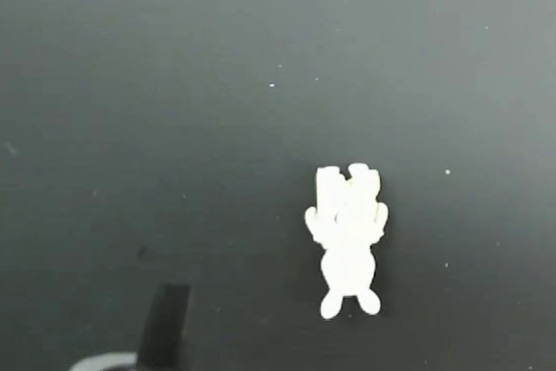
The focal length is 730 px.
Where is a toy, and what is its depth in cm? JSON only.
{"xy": [347, 218], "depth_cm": 44.8}
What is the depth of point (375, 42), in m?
0.444
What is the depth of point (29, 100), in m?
0.508
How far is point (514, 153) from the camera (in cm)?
44.2
